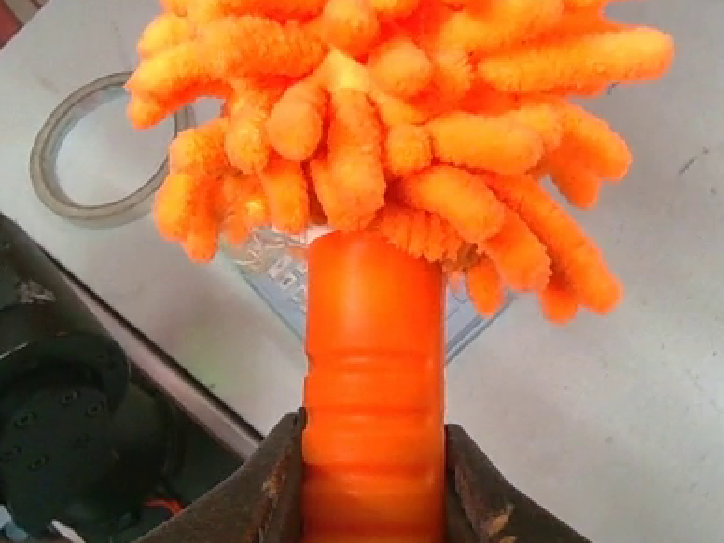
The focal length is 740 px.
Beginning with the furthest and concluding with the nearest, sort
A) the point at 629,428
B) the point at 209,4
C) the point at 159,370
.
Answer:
the point at 159,370 > the point at 629,428 > the point at 209,4

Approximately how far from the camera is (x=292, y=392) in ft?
1.09

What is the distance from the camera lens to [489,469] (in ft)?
0.37

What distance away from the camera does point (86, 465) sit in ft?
0.81

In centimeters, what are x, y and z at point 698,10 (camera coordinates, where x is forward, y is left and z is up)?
(37.2, -16.6, 12.8)

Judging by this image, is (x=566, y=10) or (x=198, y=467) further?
(x=198, y=467)

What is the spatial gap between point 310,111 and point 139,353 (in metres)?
0.27

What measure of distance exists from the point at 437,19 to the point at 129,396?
22.7cm

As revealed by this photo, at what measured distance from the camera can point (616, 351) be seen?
1.007 feet

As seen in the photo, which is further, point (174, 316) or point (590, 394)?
point (174, 316)

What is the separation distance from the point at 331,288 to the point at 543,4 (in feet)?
0.18

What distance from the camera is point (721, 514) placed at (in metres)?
0.27

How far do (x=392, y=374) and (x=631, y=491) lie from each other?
204 millimetres

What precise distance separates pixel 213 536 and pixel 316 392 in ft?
0.13

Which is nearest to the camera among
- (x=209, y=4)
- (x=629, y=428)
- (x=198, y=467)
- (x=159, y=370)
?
(x=209, y=4)

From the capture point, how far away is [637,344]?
307mm

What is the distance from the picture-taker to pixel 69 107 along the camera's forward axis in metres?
0.43

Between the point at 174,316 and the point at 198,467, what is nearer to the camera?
the point at 198,467

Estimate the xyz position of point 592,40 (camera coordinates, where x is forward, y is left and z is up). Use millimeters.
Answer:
(116, -35, 35)

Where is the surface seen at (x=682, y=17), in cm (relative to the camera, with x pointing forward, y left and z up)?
(37.3, -15.8, 12.5)

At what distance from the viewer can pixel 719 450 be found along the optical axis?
281mm

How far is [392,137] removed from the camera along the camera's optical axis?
114mm
